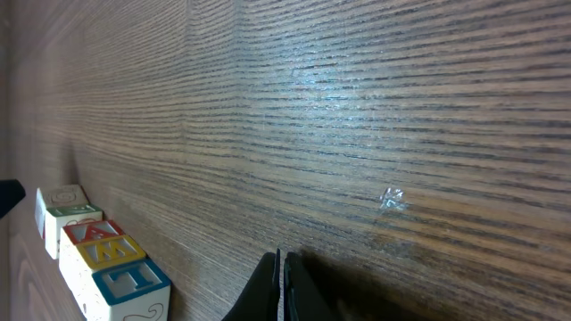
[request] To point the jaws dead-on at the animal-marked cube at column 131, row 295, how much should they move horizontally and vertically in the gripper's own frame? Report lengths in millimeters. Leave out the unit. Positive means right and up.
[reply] [-73, -45]
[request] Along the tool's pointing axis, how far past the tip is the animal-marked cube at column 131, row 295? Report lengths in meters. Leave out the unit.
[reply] 0.026
